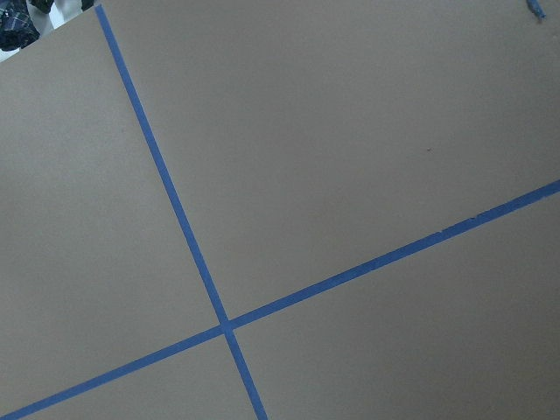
What's the camera's distance to the point at (193, 241) in cm?
43.7 centimetres
What's the camera's distance to the point at (52, 64) in cm?
48.4 centimetres
What's the camera's distance to the point at (188, 104) in cm?
44.6 centimetres
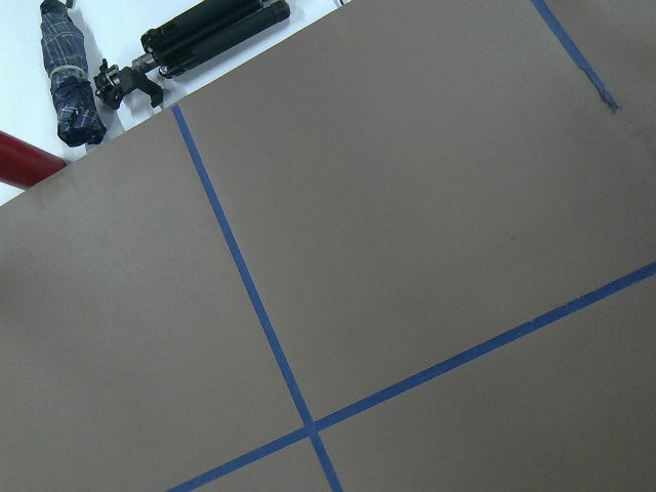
What's the camera's distance to the point at (492, 418) in cm?
43.9 centimetres
What's the camera's distance to the point at (168, 145) in cm?
55.6 centimetres
What's the camera's distance to the point at (99, 104) in cm?
69.4 centimetres
